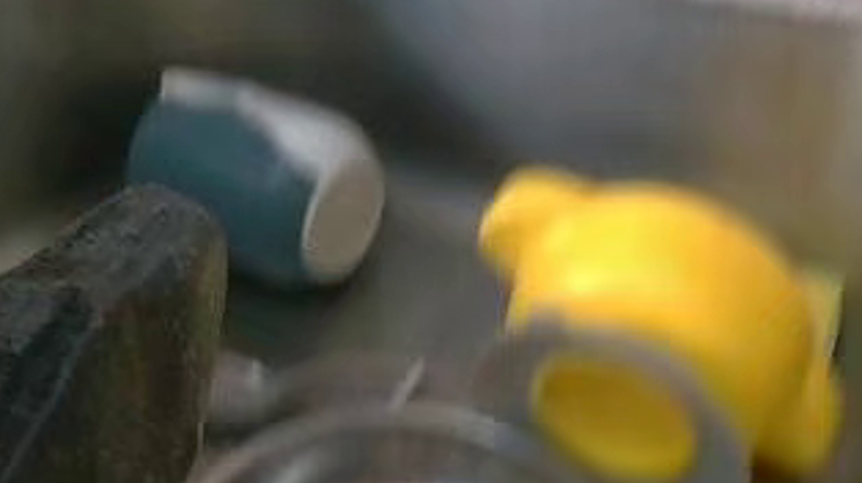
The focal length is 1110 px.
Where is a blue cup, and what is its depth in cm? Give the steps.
Location: (289, 177)
Edge pixels: (135, 131), (377, 228)
Span in the image = √((377 − 135)² + (228 − 131)²) = 261 px
Real span ≈ 11.4 cm
Depth = focal length × real span ÷ span in the image = 1110 × 11.4 ÷ 261 = 48.5 cm
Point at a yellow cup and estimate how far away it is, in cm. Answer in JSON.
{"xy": [654, 264], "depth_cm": 35.3}
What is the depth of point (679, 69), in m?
0.441
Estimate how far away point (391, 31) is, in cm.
51.7
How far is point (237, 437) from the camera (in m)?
0.414
